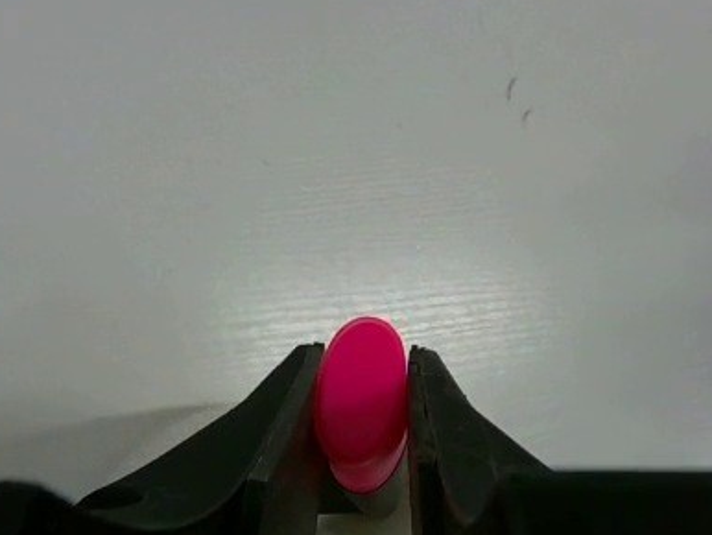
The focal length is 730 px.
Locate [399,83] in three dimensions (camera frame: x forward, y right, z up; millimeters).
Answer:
(358, 22, 91)

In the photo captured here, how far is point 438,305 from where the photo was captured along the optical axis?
347 mm

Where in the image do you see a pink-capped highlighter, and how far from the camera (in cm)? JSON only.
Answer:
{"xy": [360, 401], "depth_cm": 12.6}

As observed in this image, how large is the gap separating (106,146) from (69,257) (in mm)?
48

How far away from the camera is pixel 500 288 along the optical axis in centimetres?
36.1

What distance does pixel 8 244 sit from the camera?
0.281 meters

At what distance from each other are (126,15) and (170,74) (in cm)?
3.0

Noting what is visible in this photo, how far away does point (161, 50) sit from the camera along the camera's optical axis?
315mm

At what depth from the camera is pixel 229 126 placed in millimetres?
322

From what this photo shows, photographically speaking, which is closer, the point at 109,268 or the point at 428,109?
the point at 109,268

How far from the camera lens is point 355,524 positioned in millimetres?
207

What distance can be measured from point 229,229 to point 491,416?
0.153 metres

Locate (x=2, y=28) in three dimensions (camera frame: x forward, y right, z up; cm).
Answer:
(29.3, -14.0, 9.5)

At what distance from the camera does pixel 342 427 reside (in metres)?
0.125

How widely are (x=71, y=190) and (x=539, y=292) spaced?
0.742ft

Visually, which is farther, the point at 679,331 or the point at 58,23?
the point at 679,331

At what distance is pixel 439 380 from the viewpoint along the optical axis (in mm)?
122

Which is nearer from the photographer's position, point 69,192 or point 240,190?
point 69,192
